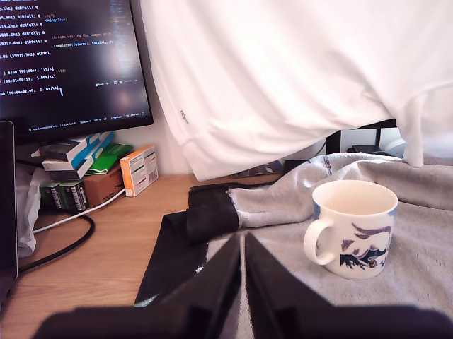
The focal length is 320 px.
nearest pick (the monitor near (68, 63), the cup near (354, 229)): the cup
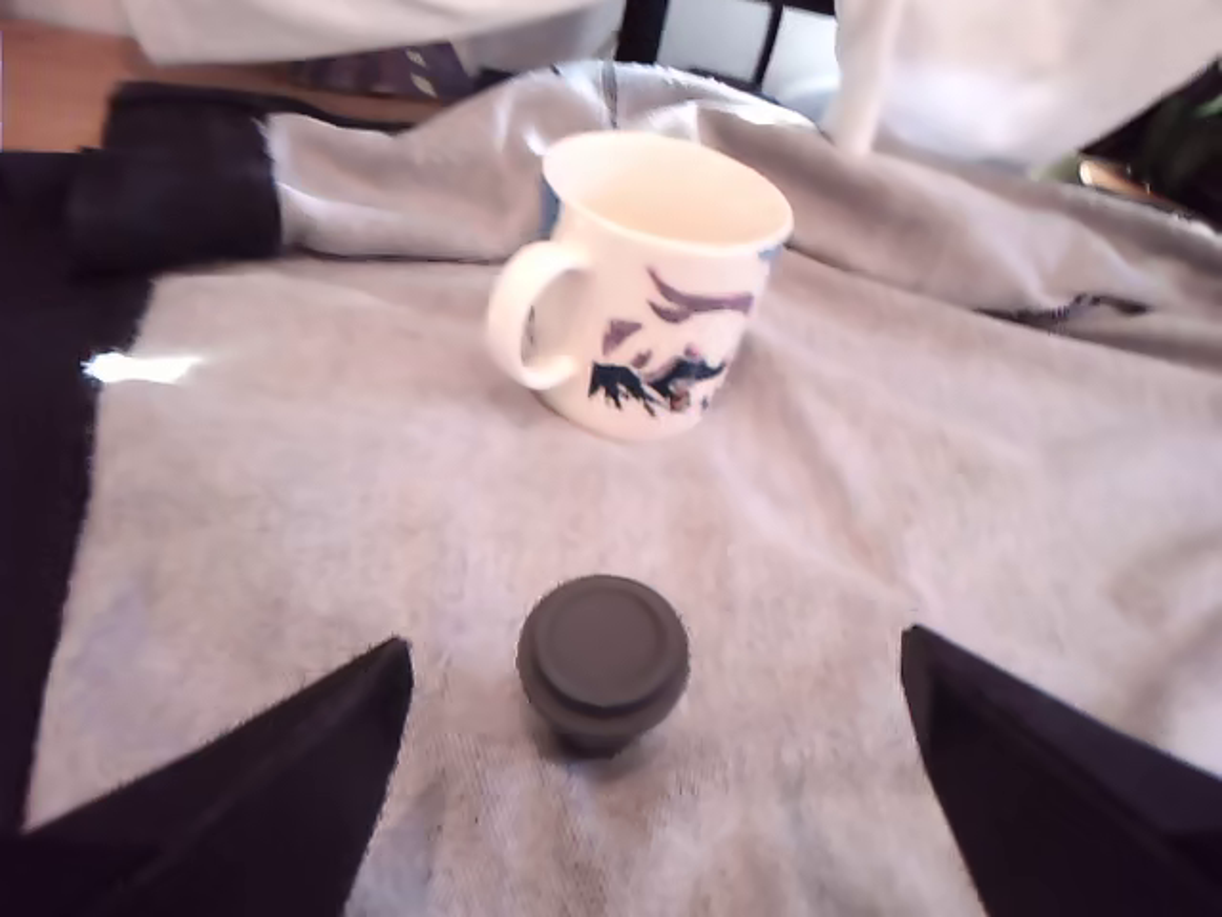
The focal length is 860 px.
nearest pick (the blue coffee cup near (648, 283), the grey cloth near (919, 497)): the blue coffee cup
